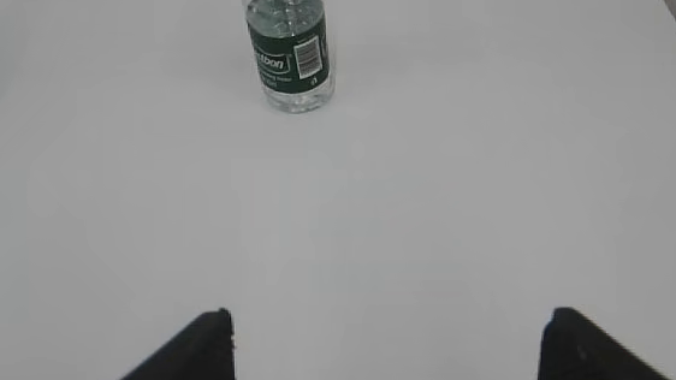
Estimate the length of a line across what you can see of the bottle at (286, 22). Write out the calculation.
Physical size: about 5.7 cm
Opposite edges: (247, 29), (325, 17)
Size in pixels = sqrt((325 - 247)^2 + (29 - 17)^2) = 79 px
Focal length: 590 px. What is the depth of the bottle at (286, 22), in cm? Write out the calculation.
Distance = focal length * physical size / size in pixels = 590 * 5.7 / 79 = 42.6 cm
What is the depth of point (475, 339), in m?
0.358
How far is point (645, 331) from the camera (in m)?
0.359
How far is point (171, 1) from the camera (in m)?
0.567
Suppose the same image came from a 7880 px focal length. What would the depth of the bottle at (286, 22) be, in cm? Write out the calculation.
Distance = focal length * physical size / size in pixels = 7880 * 5.7 / 79 = 568.6 cm
